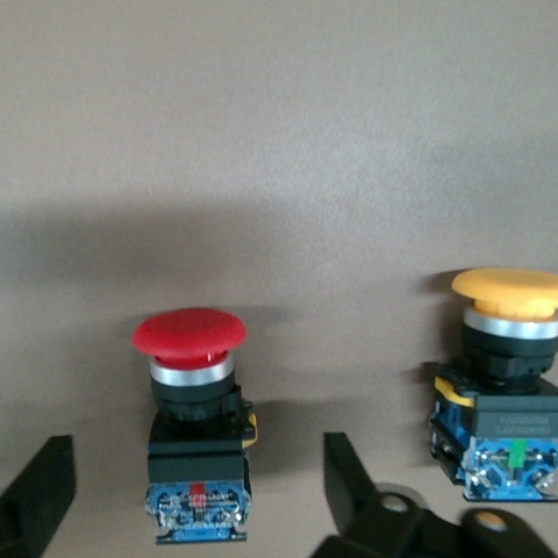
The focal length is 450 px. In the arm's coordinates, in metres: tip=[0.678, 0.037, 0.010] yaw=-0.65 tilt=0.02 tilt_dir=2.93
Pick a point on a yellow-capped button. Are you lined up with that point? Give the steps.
Yellow-capped button: pixel (506, 385)
Spot straight below the gripper: (198, 444)
Error right in the picture ~ 0.104 m
Error up in the picture ~ 0.025 m
Picture right, in the arm's axes = (cos(yaw), sin(yaw)) = (cos(-0.65), sin(-0.65)) = (0.796, -0.605)
Picture up, in the arm's axes = (-sin(yaw), cos(yaw)) = (0.605, 0.796)
Move = error right * picture right + error up * picture up = 0.104 * (0.796, -0.605) + 0.025 * (0.605, 0.796) = (0.098, -0.043) m
Goal = tip + move = (0.678, 0.037) + (0.098, -0.043) = (0.776, -0.006) m
Distance to move = sqrt(0.098**2 + (-0.043)**2) = 0.107 m
Lined up (within 0.02 m)? 0.107 >= 0.02, so no
